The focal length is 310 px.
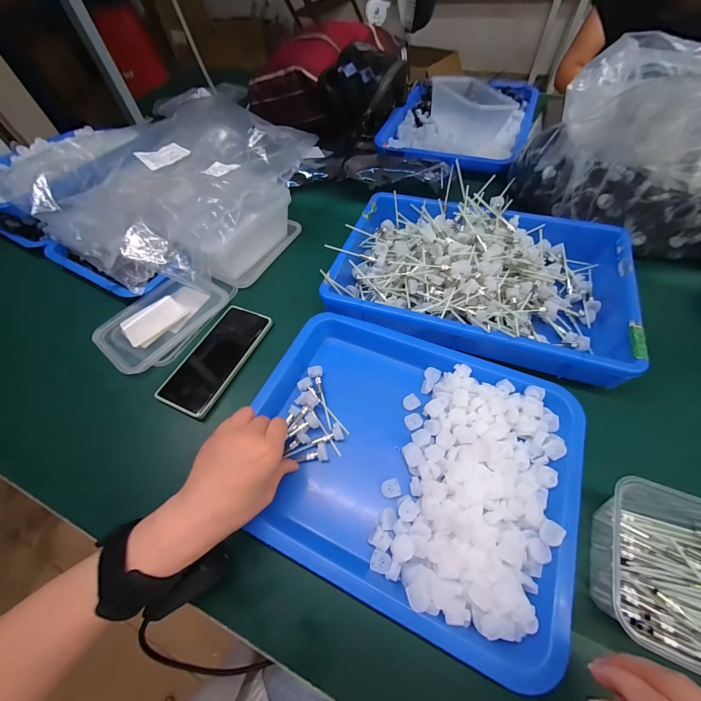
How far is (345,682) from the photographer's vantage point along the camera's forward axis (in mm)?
245

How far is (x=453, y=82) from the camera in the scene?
0.65 metres

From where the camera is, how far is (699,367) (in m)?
0.38

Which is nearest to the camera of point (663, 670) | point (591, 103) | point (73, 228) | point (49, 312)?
point (663, 670)

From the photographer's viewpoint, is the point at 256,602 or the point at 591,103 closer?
the point at 256,602

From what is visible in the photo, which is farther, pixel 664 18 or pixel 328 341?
pixel 664 18

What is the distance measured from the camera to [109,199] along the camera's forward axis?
434mm

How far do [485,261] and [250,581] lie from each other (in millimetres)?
423

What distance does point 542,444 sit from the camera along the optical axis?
314 mm

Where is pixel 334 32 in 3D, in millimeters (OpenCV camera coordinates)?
(-37, -731, 715)

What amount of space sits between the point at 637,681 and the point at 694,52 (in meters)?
0.75

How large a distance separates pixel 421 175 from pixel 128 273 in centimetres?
49.7

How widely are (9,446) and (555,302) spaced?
3.861 ft

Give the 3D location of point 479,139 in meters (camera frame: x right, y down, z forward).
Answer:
(0.260, -0.424, 0.626)

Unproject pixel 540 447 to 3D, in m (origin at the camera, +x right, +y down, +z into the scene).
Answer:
(0.191, 0.097, 0.313)

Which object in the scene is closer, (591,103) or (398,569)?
(398,569)

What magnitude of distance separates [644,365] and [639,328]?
0.158 feet

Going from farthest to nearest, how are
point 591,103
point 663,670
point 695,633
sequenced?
point 591,103, point 695,633, point 663,670

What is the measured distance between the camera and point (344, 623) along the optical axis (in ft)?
0.88

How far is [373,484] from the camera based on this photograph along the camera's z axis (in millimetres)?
322

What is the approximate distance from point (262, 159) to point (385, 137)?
1.175ft

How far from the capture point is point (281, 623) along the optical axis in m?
0.27

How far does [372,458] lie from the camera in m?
0.34
